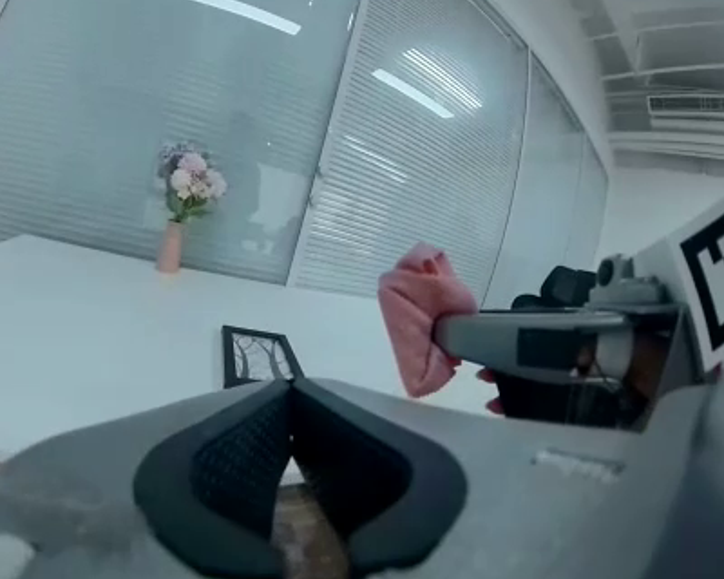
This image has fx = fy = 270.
Please tell me the depth of point <256, 107> as seen from the camera. [inches] Roughly is fine.
23
Say whether point <189, 187> sits closer to the lens than point <259, 35> does.
Yes.
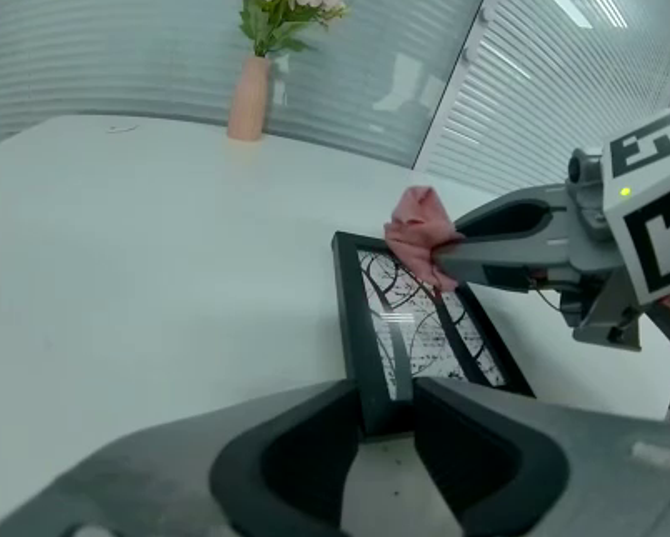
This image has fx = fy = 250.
Please tell me the depth of point <490, 160> as seen from the camera. [inches] Roughly is fine.
21
Say whether point <437, 134> sits closer to the lens than point <160, 187> does.
No.
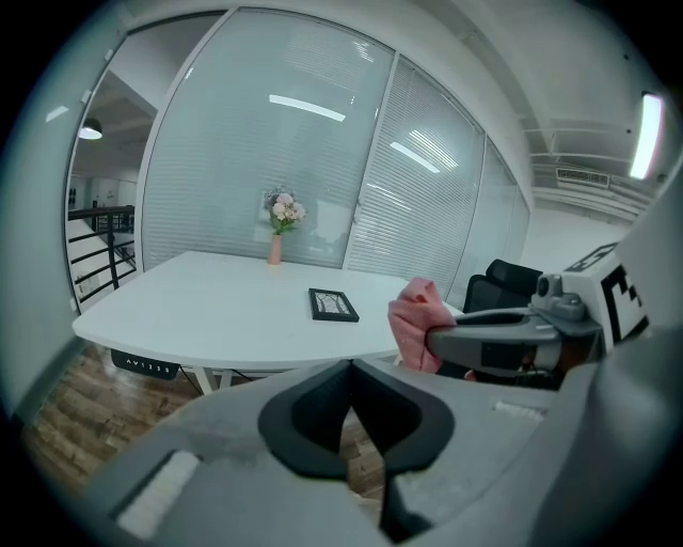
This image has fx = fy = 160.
Please tell me the depth of point <318, 199> as seen from the camera. [inches] Roughly is fine.
28
Say whether point <294, 188> sits closer to the lens than point <406, 331> does.
No.
